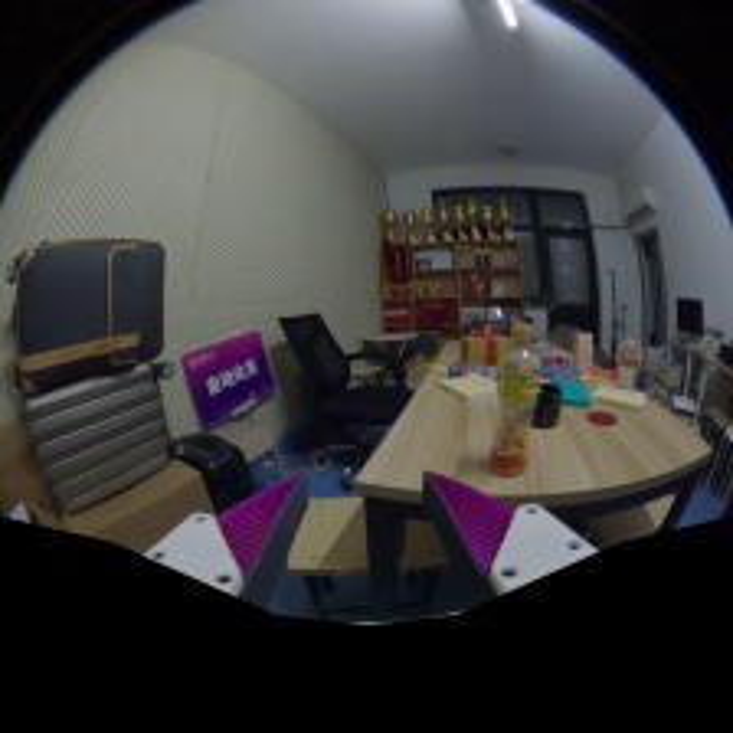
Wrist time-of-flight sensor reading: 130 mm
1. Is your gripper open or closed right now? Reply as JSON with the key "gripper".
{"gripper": "open"}
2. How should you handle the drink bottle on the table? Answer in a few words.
Grip gently and keep it upright.
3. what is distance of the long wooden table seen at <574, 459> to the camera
approx. 38 centimetres
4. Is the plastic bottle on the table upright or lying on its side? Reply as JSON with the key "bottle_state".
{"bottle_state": "upright"}
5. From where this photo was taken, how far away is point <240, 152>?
approx. 128 centimetres
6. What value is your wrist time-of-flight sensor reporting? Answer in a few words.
130 mm
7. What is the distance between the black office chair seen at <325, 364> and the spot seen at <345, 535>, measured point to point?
approx. 121 centimetres
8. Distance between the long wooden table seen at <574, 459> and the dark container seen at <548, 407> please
approx. 15 centimetres
